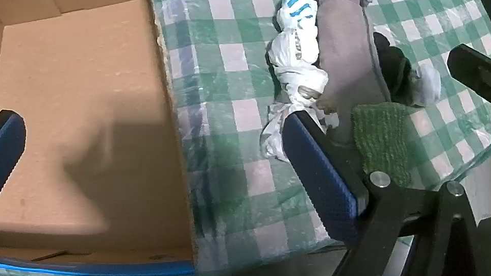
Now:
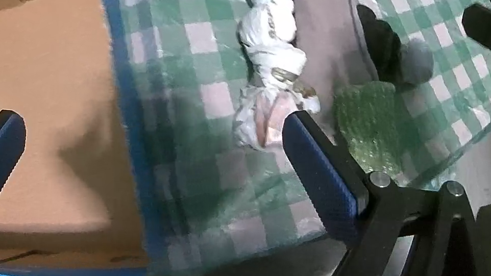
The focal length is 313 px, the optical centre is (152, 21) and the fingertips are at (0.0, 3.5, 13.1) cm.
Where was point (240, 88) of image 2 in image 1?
[268, 104]
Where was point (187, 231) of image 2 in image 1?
[215, 234]
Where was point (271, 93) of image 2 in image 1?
[297, 109]
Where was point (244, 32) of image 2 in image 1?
[273, 54]
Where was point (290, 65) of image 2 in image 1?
[314, 84]
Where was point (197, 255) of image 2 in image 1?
[224, 257]
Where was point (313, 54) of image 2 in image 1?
[334, 75]
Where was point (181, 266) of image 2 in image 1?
[208, 267]
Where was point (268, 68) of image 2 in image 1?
[295, 86]
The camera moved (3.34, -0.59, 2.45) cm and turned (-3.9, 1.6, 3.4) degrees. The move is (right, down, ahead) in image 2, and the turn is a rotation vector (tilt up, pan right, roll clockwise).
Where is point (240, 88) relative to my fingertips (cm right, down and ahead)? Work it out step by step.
In image 1: (268, 104)
Lens distortion: too large to triangulate
Estimated depth ~ 30.4 cm
Right of the camera ~ 8.9 cm
Down from the camera ~ 6.7 cm
Offset = (right, down, depth) - fingertips = (8.9, 6.7, 30.4) - (0.0, 3.5, 13.1) = (8.9, 3.2, 17.3) cm
Would closing now pinch that exact spot? no
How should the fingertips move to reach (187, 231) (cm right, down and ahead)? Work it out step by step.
In image 1: (215, 234)
Lens distortion: too large to triangulate
Estimated depth ~ 23.0 cm
Right of the camera ~ 3.1 cm
Down from the camera ~ 18.5 cm
Offset = (right, down, depth) - fingertips = (3.1, 18.5, 23.0) - (0.0, 3.5, 13.1) = (3.1, 15.0, 9.9) cm
Would closing now pinch that exact spot? no
